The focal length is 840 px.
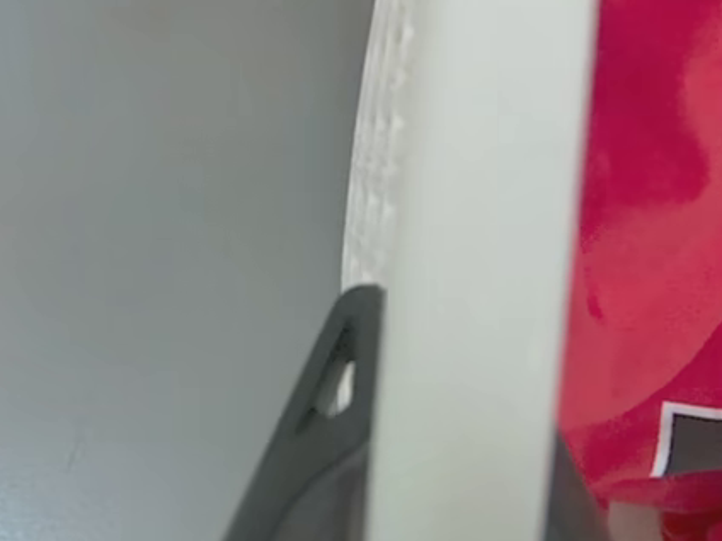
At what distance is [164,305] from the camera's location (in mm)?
200

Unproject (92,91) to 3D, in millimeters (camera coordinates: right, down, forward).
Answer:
(-60, -40, 187)

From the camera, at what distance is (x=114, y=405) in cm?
20.1

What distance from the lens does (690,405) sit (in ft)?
0.562

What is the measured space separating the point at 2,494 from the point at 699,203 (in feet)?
0.543

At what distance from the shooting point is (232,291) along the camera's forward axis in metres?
0.203

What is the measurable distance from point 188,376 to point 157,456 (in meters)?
0.021

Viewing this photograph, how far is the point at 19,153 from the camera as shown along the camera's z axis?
0.186 metres

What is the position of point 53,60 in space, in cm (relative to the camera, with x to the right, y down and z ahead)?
(-6.7, -4.7, 18.4)

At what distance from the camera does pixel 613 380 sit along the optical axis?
0.151 m

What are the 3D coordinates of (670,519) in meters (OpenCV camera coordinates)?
(0.074, 0.060, 0.197)

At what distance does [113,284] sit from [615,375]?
0.115m

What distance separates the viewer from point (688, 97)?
0.123 meters

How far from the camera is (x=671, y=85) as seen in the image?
123 millimetres

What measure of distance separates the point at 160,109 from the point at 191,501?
96 mm

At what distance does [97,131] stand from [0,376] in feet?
0.199

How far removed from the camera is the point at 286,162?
20.1 centimetres

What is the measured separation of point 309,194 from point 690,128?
101 millimetres
